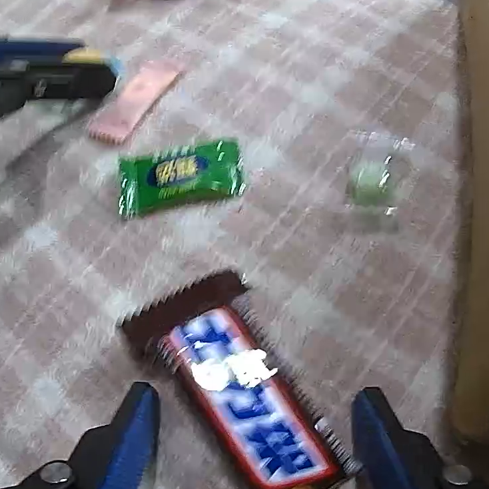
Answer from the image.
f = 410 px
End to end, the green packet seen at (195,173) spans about 5 cm.
